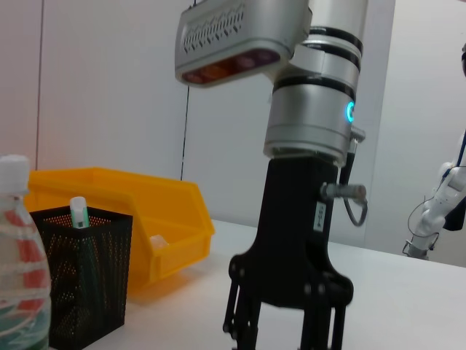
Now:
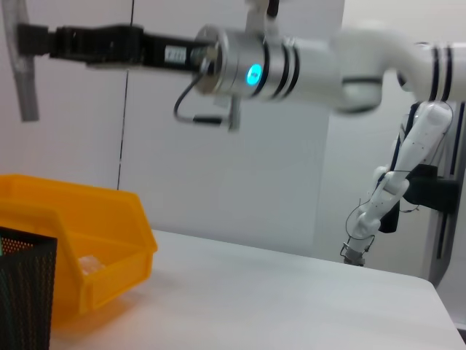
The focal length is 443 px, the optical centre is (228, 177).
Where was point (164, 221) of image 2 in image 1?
[222, 211]
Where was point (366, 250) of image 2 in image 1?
[430, 248]
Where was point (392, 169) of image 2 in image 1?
[457, 165]
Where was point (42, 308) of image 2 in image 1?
[120, 272]
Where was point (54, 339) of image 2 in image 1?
[129, 302]
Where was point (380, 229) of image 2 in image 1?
[445, 226]
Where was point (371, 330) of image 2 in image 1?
[412, 312]
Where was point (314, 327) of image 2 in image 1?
[357, 306]
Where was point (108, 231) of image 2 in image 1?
[173, 216]
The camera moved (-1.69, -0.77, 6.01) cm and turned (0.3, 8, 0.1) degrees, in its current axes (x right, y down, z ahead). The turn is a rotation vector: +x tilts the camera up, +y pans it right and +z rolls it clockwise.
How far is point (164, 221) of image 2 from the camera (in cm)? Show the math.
In image 1: (222, 211)
Lens distortion: small
Corrected for the turn = (222, 211) rotated by (-0.3, -8, -0.1) degrees = (160, 214)
Disparity in y = 214 - 221 = -7 px, too small to triangulate
Depth: about 88.4 cm
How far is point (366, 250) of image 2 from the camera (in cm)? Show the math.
In image 1: (430, 248)
Lens distortion: small
Corrected for the turn = (430, 248) rotated by (-0.3, -8, -0.1) degrees = (360, 246)
Disparity in x = 360 - 366 = -6 px, too small to triangulate
Depth: about 200.8 cm
